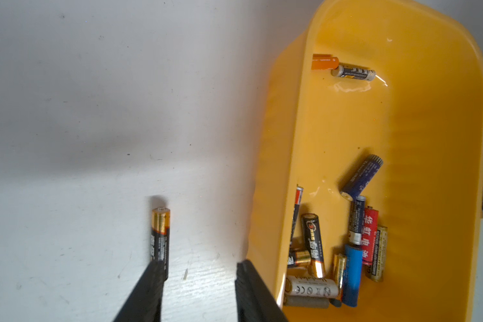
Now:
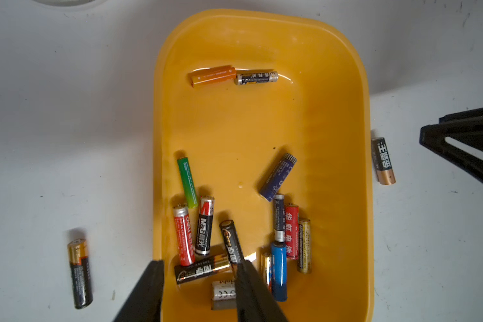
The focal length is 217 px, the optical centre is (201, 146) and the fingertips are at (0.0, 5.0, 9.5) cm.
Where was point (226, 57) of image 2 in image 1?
[331, 45]
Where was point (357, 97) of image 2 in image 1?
[478, 106]
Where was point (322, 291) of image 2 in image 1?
[398, 300]
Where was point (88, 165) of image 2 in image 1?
[180, 130]
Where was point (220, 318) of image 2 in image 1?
[293, 315]
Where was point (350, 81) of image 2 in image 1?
[470, 89]
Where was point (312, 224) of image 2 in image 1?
[389, 232]
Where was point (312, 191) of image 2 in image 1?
[392, 198]
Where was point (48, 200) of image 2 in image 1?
[135, 160]
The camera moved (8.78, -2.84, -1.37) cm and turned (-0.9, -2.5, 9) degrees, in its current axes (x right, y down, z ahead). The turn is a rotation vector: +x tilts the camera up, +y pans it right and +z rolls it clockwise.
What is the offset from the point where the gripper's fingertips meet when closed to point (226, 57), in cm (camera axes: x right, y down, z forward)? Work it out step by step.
Same point in image 1: (331, 45)
Lens distortion: small
With the camera's turn undone = (331, 45) rotated by (0.9, 2.5, -9) degrees = (327, 18)
Parallax in x = 327 − 226 = 101 px
Pixels from centre = 327 − 201 = 126 px
Depth = (focal length × move right − pixels from centre × move ahead) ÷ parallax = (217 × 8.78 − 126 × (-1.37)) ÷ 101 = (1905.26 − (-172.62)) ÷ 101 = 2077.88 ÷ 101 = 20.6 cm
Right of the camera ≈ 2.3 cm
Down from the camera ≈ -7.9 cm
Offset = (right, down, depth) − fingertips = (2.3, -7.9, 20.6) − (0.0, 5.0, 9.5) = (2.3, -12.9, 11.1) cm
Between the fingers? no
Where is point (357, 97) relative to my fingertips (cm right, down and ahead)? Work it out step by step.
Same point in image 1: (478, 106)
Lens distortion: small
With the camera's turn undone = (478, 106) rotated by (0.9, 2.5, -9) degrees = (495, 54)
Parallax in x = 495 − 357 = 138 px
Pixels from centre = 495 − 201 = 294 px
Depth = (focal length × move right − pixels from centre × move ahead) ÷ parallax = (217 × 8.78 − 294 × (-1.37)) ÷ 138 = (1905.26 − (-402.78)) ÷ 138 = 2308.04 ÷ 138 = 16.7 cm
Right of the camera ≈ 12.0 cm
Down from the camera ≈ -3.5 cm
Offset = (right, down, depth) − fingertips = (12.0, -3.5, 16.7) − (0.0, 5.0, 9.5) = (12.0, -8.5, 7.2) cm
Between the fingers? no
